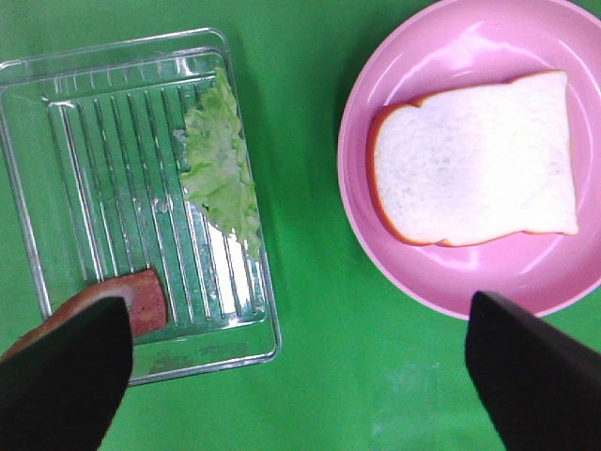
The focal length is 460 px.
> Drag the plate located at (460, 42) horizontally toward the nearest side edge of the frame. Which of its sides is at the back, right or left?
left
> Of two statements, 'the plate located at (460, 42) is left of the centre' and 'the plate located at (460, 42) is right of the centre', which is true, the first or the second?
the second
